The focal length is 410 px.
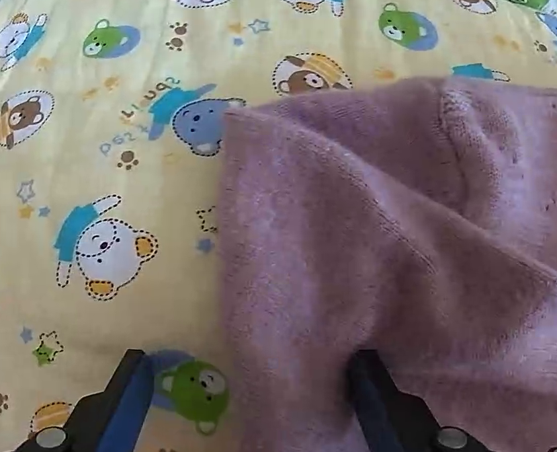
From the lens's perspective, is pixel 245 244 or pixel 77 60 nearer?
pixel 245 244

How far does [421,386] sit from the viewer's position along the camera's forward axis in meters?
0.107

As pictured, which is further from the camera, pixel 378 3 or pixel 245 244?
pixel 378 3

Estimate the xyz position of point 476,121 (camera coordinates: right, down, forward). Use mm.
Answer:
(65, -35, 121)

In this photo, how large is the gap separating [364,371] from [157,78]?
5.11 inches

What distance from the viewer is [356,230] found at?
110 millimetres

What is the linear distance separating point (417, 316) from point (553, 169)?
0.285 feet

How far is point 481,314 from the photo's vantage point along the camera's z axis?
0.104 meters

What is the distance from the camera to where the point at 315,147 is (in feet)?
0.382

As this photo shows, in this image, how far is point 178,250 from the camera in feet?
0.420

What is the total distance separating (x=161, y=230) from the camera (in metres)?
0.130

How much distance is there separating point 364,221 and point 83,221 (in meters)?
0.092

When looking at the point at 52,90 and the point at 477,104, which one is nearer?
the point at 477,104

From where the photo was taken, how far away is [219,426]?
11.4cm

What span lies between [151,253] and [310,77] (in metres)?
0.091

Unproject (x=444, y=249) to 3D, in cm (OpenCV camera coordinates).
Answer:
(4.6, 0.6, 10.8)

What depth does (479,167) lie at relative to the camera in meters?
0.119
